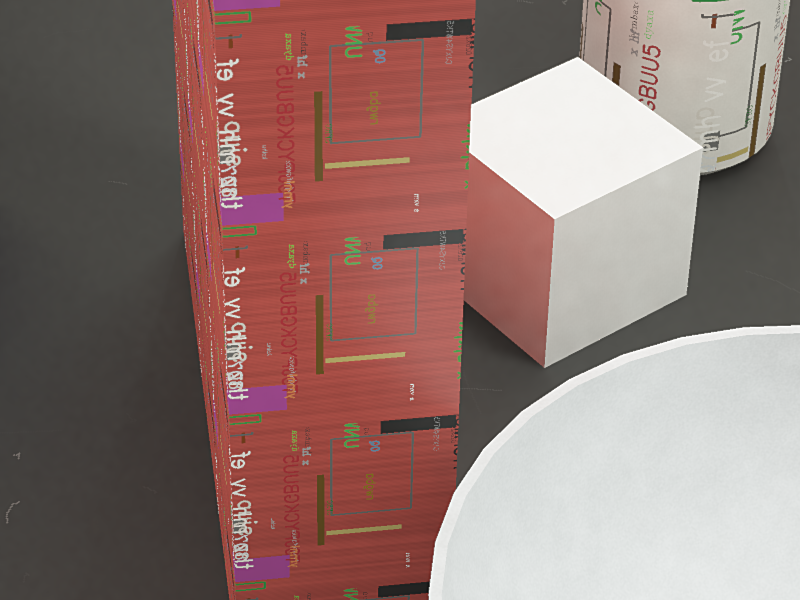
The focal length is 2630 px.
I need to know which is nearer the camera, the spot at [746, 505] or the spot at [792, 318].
spot at [746, 505]
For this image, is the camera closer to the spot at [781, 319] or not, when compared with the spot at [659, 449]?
Nope
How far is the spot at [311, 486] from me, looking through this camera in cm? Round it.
66
